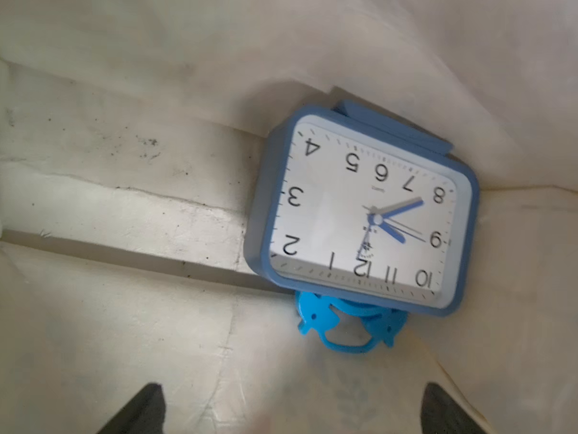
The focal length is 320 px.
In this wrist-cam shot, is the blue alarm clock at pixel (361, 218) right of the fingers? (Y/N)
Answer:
Y.
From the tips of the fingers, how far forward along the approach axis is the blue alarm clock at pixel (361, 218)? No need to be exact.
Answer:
About 5 in.
